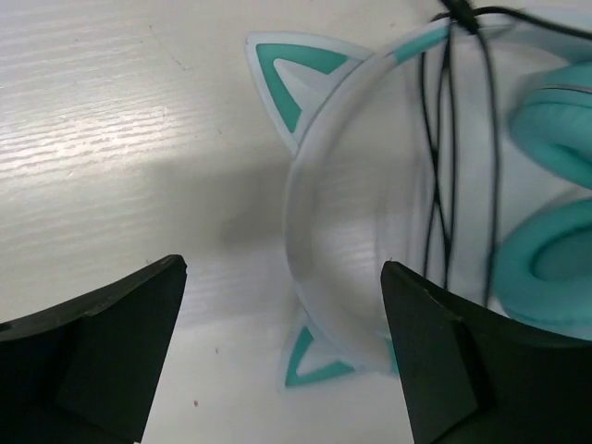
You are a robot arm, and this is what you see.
(1) What is the remaining forward travel for the fingers to reach the triangular cat-ear point at (297, 67)?
a. 36.0 cm b. 8.0 cm c. 3.7 cm d. 16.9 cm
Solution: b. 8.0 cm
(2) How far is the triangular cat-ear point at (297, 67) laterally from where the fingertips are?
Solution: 0.6 cm right.
